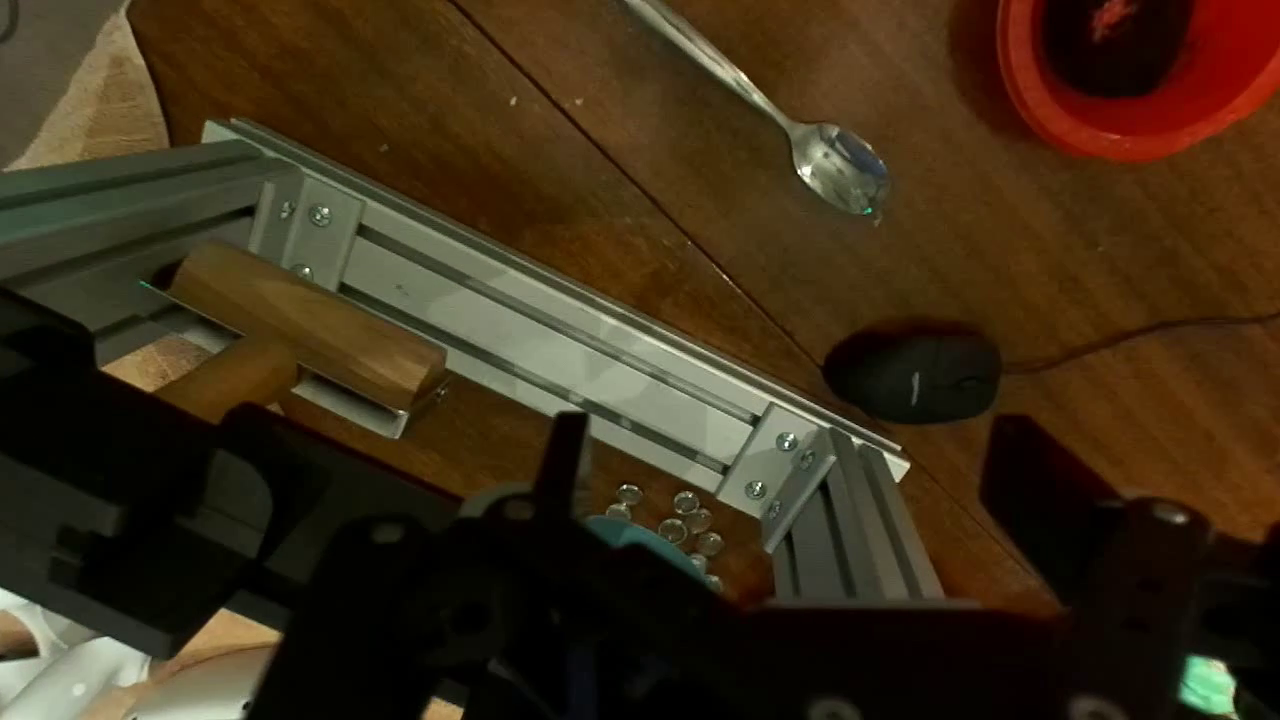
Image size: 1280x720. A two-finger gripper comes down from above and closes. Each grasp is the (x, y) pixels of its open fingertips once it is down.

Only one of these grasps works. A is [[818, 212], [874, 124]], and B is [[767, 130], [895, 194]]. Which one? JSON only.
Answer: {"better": "A", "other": "slips"}

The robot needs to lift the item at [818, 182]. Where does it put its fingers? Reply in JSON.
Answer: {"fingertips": [[777, 211], [867, 88]]}

